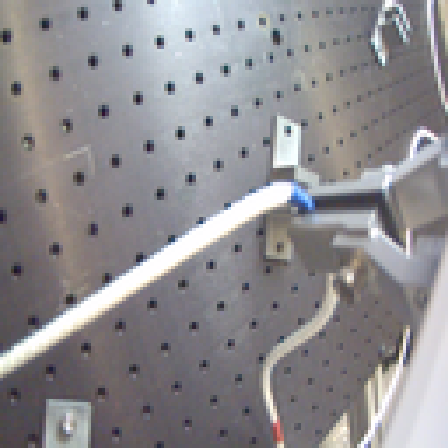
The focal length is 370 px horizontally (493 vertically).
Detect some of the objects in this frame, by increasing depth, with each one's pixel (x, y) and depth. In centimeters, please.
metal bracket: [68, 425], 19.5 cm
black metal pegboard: [124, 124], 22.2 cm
metal bracket: [288, 134], 30.9 cm
metal bracket: [393, 29], 39.7 cm

